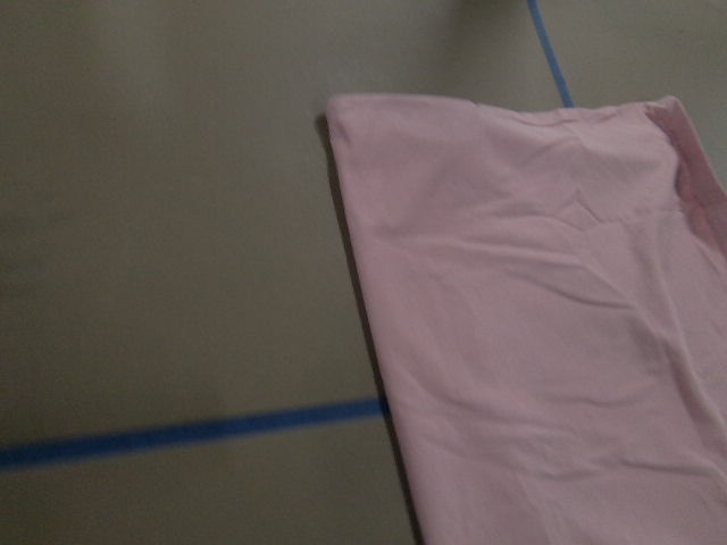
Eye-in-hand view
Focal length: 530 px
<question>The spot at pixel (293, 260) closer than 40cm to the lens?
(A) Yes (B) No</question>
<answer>(A) Yes</answer>
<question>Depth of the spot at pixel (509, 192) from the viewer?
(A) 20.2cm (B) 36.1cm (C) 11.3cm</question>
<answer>(B) 36.1cm</answer>
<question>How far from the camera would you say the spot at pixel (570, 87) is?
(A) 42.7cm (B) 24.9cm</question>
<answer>(A) 42.7cm</answer>
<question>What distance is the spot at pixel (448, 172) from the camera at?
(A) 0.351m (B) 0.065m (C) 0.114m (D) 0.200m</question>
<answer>(A) 0.351m</answer>
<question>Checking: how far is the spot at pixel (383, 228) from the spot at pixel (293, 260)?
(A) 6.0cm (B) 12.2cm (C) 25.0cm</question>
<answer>(A) 6.0cm</answer>
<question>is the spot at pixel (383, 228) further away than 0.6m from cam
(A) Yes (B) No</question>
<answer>(B) No</answer>
